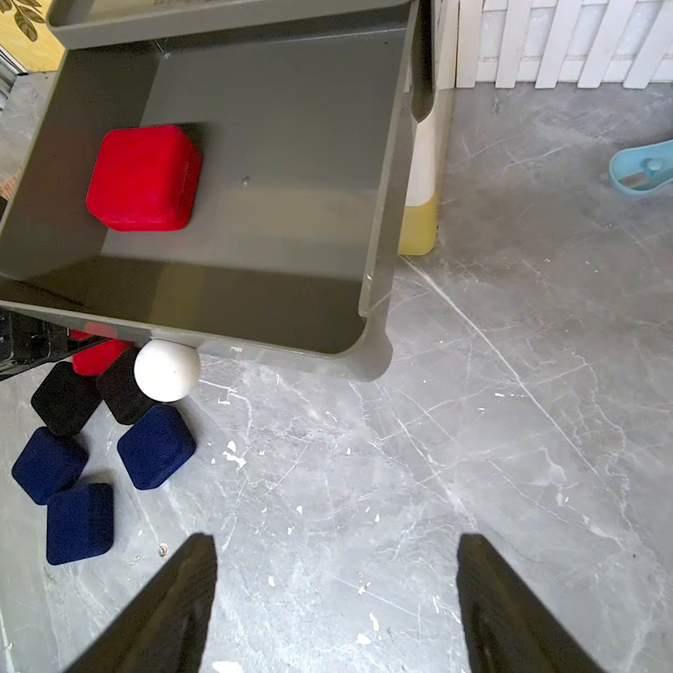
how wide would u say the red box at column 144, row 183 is It measures about 6.2 centimeters.
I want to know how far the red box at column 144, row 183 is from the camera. It's 21.5 centimeters away.
